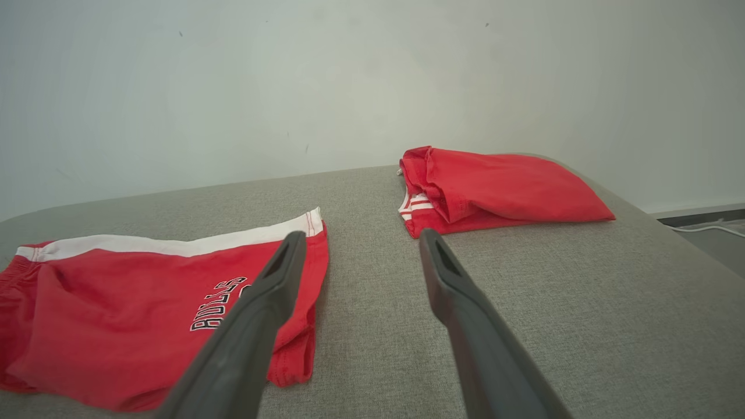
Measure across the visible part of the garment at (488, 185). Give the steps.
Real size ≈ 19.3 cm
Endpoints: (406, 193), (578, 177)
Size in pixels = √((578 - 406)² + (193 - 177)²) = 173 px
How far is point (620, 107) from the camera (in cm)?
56.4
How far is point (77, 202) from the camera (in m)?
0.611
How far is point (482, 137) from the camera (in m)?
0.584
